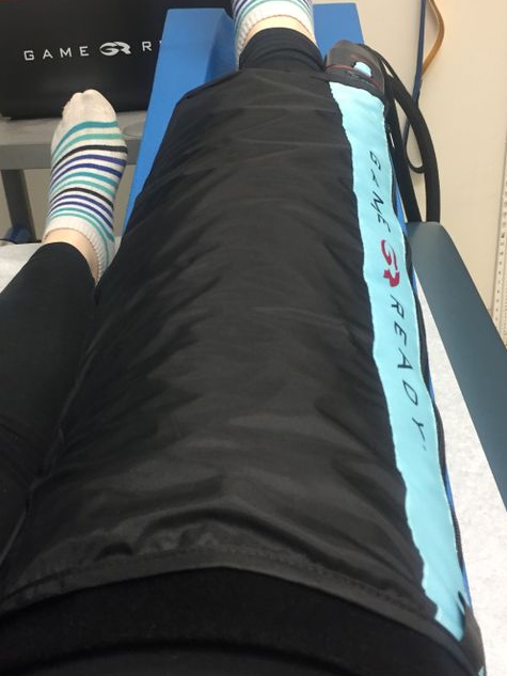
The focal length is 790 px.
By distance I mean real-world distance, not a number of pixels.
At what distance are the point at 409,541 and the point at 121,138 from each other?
32.9 inches

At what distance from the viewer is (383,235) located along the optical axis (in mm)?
595

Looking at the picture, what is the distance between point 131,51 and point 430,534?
896 mm

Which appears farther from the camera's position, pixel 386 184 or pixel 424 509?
pixel 386 184

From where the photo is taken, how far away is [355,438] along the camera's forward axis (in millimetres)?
406

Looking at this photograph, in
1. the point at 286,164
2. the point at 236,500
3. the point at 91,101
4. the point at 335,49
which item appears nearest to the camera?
the point at 236,500

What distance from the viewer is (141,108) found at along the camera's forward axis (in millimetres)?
1168

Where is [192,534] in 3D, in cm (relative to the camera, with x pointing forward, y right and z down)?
(35, -3, 8)

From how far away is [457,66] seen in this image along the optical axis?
1.37 m

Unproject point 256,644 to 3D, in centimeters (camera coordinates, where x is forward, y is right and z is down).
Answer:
(34, 0, 13)

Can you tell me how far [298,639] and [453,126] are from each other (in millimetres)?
1245

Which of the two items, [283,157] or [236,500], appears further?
[283,157]

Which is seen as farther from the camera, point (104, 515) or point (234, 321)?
point (234, 321)

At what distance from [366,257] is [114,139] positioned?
619mm

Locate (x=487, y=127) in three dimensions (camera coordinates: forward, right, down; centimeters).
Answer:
(142, 43, -38)

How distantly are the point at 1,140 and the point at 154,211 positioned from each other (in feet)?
1.92

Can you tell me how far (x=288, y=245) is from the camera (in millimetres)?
516

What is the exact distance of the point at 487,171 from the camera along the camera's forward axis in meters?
1.46

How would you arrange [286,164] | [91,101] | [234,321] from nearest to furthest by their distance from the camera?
[234,321] → [286,164] → [91,101]

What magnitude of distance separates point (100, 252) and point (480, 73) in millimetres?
797

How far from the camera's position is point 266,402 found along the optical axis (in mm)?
403

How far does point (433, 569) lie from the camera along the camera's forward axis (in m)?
0.37

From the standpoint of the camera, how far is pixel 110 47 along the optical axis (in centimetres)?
109
